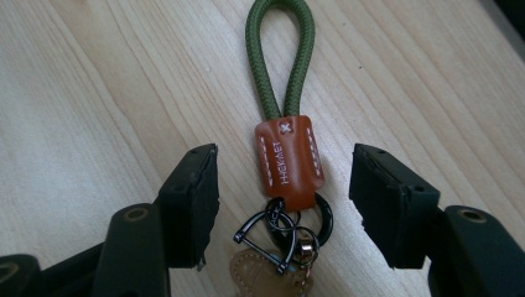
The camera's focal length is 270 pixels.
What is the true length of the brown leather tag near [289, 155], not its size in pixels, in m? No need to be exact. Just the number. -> 0.04
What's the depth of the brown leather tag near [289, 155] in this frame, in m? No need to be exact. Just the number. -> 0.11
